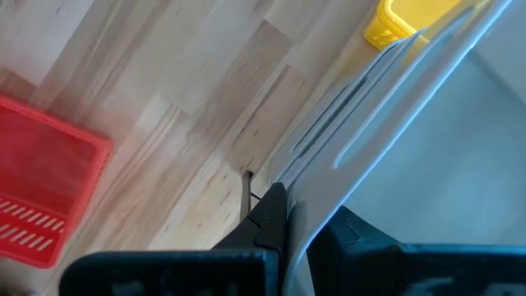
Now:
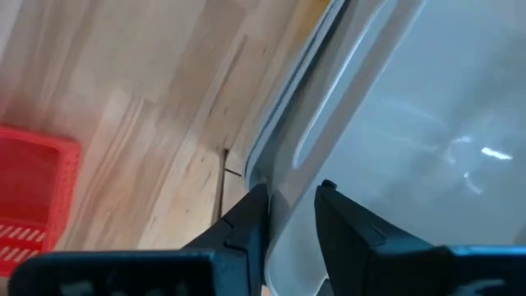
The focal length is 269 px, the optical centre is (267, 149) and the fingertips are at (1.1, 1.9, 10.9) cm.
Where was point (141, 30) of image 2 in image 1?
[192, 44]
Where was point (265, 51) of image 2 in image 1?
[304, 83]
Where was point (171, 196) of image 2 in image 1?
[187, 208]
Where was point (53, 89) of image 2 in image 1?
[99, 86]
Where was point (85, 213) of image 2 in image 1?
[101, 211]
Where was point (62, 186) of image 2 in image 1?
[91, 180]
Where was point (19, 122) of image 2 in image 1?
[62, 112]
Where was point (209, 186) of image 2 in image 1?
[226, 205]
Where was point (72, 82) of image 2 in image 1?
[119, 82]
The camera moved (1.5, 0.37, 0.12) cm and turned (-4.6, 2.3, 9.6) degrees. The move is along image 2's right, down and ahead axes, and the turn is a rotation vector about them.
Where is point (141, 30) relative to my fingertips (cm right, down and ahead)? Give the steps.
Same point in image 1: (192, 44)
Lens distortion: small, but the point shifts too little to triangulate reliably
Depth ≈ 24.1 cm
Right of the camera ≈ -11.4 cm
Down from the camera ≈ -10.8 cm
From the fingertips = (right, down, depth) − fingertips = (-11.4, -10.8, 24.1) − (1.1, 1.9, 10.9) = (-12.5, -12.7, 13.2) cm
Is that point where the fingertips would close? no
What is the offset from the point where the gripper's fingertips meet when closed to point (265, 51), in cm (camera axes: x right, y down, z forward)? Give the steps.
Same point in image 1: (304, 83)
Lens distortion: small
Corrected for the turn = (304, 83) rotated by (4.6, -2.3, -9.6) degrees = (280, 55)
Parallax in x = 280 − 265 = 15 px
Pixels from centre = 280 − 267 = 13 px
Depth = (focal length × move right − pixels from centre × move ahead) / parallax = (269 × 1.5 − 13 × 0.12) / 15 = (403.5 − 1.56) / 15 = 401.94 / 15 = 26.8 cm
Right of the camera = (x − centre x) × depth / focal length = (265 − 267) × 26.8 / 269 = -0.2 cm
Down from the camera = (y − centre y) × depth / focal length = (51 − 149) × 26.8 / 269 = -9.8 cm
From the fingertips = (right, down, depth) − fingertips = (-0.2, -9.8, 26.8) − (1.1, 1.9, 10.9) = (-1.3, -11.7, 15.9) cm
Is that point where the fingertips would close? no
